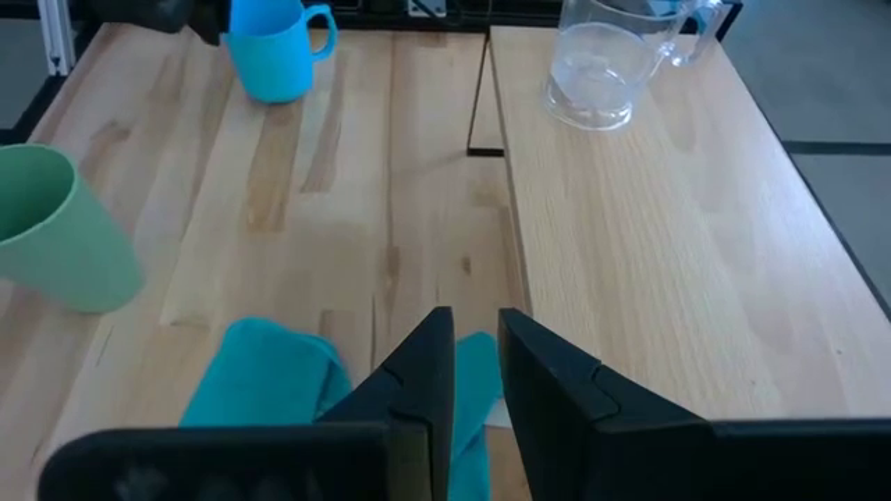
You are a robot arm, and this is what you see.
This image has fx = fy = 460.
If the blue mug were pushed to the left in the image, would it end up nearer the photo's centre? no
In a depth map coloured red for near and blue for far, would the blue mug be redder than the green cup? no
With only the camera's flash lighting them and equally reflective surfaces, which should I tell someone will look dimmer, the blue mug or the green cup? the blue mug
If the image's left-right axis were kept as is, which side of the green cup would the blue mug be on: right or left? right
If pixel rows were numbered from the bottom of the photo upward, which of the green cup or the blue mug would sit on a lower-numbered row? the green cup
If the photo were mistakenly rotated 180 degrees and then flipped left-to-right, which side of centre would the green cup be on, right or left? left
